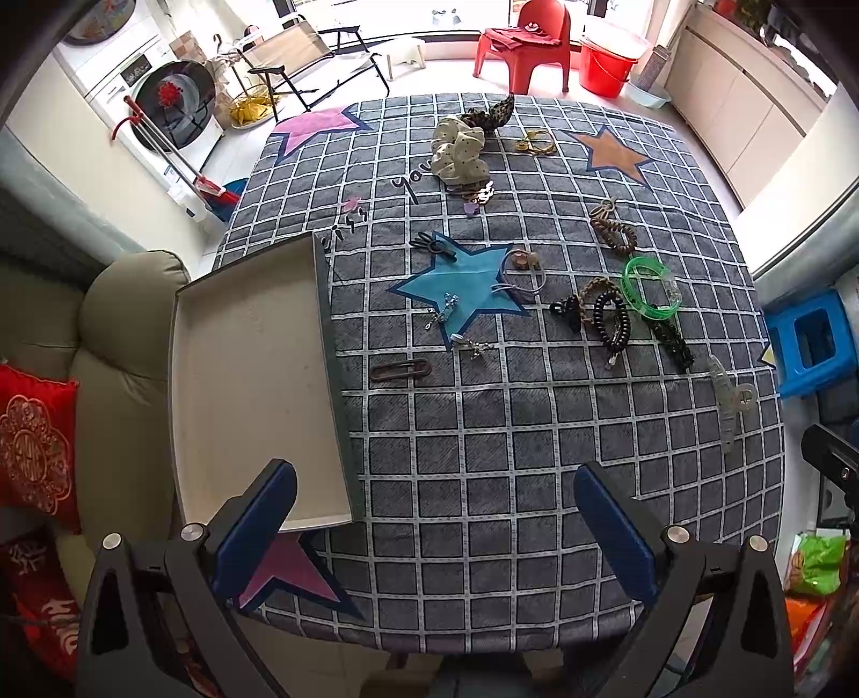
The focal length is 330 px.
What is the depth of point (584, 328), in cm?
30.9
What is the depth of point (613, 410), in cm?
28.6
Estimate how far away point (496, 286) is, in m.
0.32
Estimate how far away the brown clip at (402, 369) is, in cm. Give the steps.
Real span ≈ 6.0 cm
Endpoints: (369, 374), (431, 366)
Apparent span = √((431 − 369)² + (374 − 366)²) = 63 px
Depth = focal length × real span / apparent span = 330 × 6.0 / 63 = 31.4 cm
